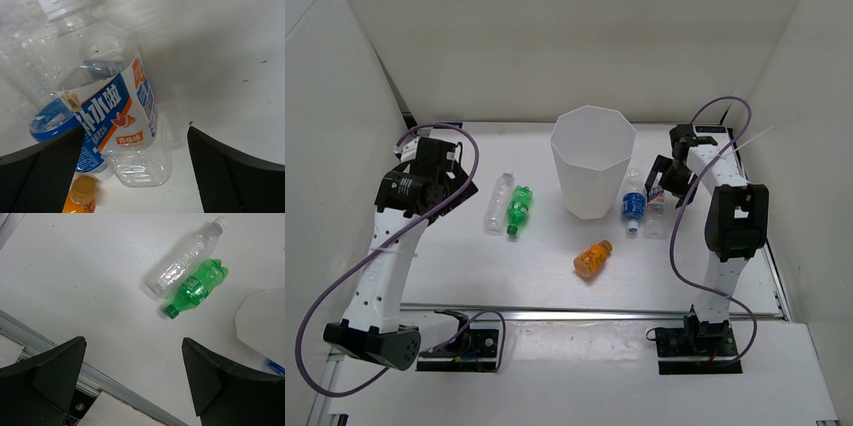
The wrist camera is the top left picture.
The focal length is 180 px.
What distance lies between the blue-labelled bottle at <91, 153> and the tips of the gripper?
I estimate 6 cm.
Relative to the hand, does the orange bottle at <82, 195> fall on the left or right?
Looks like left.
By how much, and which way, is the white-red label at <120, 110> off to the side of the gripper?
For the white-red label at <120, 110>: 1 cm to the left.
